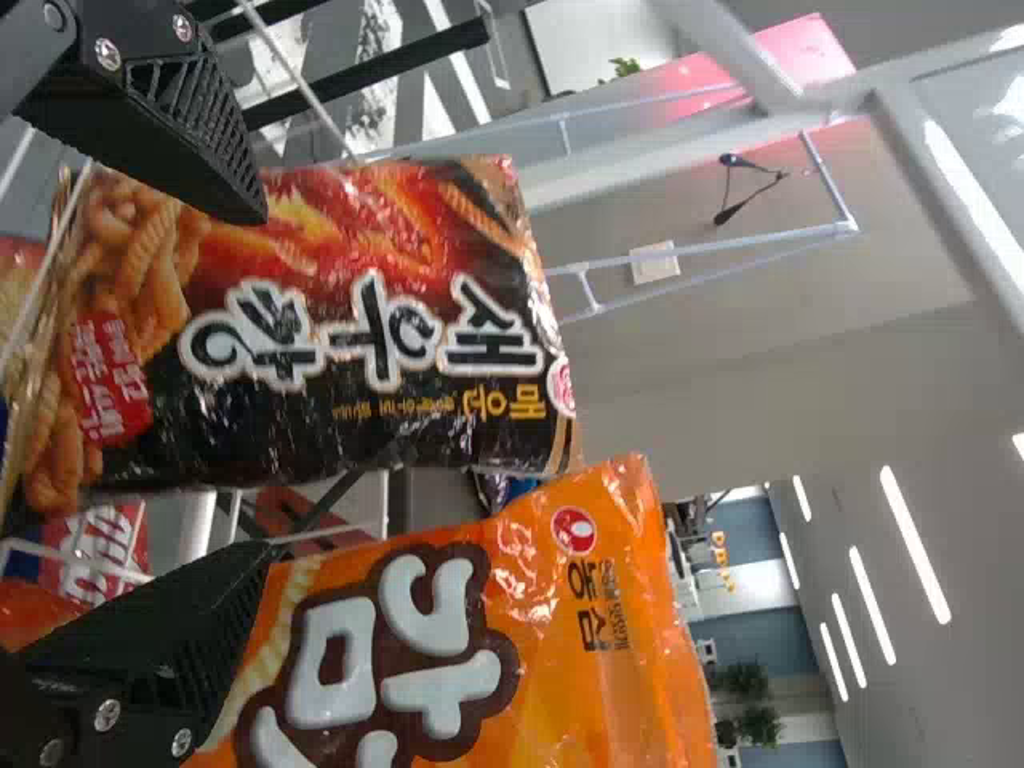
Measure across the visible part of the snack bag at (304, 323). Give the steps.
Physical span ~ 18.9 cm
Opposite edges: (53, 344), (549, 304)
Span in the image = sqrt((549 - 53)**2 + (344 - 304)**2) = 498 px
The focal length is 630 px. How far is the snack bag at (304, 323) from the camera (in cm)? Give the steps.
Distance = focal length * physical span / span in the image = 630 * 18.9 / 498 = 23.9 cm
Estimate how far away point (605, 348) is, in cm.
153.6
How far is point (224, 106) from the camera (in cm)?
13.0
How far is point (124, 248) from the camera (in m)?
0.238
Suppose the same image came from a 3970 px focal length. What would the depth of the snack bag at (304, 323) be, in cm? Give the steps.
Distance = focal length * physical span / span in the image = 3970 * 18.9 / 498 = 150.7 cm
